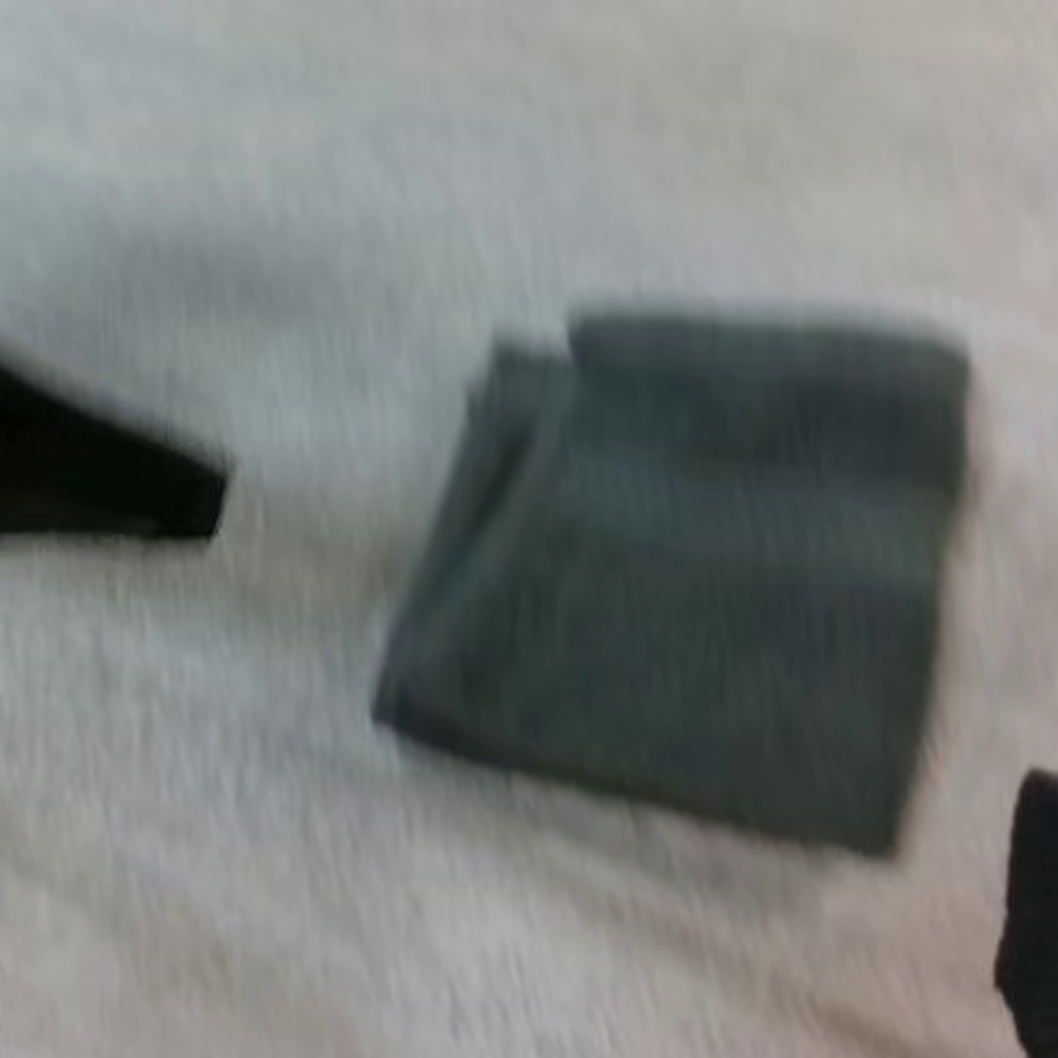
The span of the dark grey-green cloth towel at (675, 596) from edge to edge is 15.1cm.
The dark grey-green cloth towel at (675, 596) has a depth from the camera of 42.2cm.
